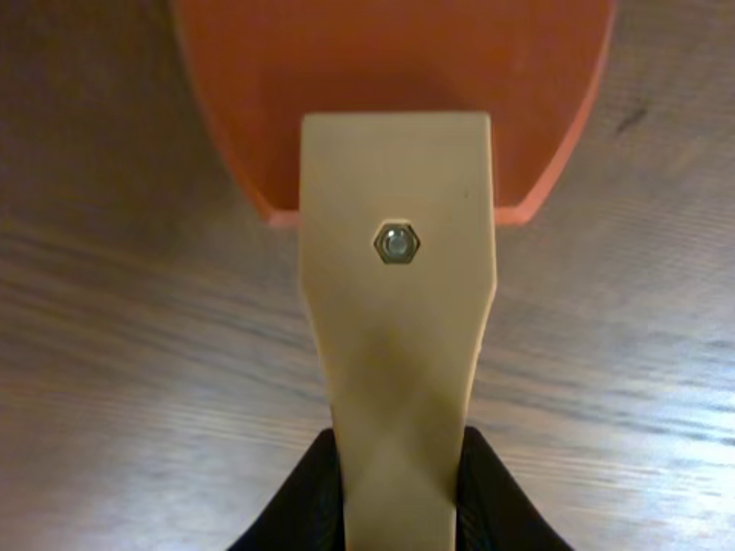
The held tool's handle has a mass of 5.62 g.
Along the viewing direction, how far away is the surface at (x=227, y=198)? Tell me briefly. Maybe 14.2 cm.
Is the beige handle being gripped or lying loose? It is gripped between two black fingers.
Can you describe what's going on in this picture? Two black gripper fingers hold a beige handle that has a hexagonal nut set into it. A flat orange-red piece extends beyond the handle at the top, and a brown surface with a wood-like grain fills the blurry background.
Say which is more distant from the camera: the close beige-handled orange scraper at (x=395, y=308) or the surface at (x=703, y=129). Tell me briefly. I'd go with the surface at (x=703, y=129).
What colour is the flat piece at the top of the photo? It is orange-red.
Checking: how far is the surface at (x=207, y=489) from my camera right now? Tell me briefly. It's roughly 17.8 cm from the lens.
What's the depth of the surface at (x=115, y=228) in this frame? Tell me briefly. 14.9 cm.
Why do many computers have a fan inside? The fan moves air through the computer to keep its parts from overheating.
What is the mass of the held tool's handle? 5.62 g
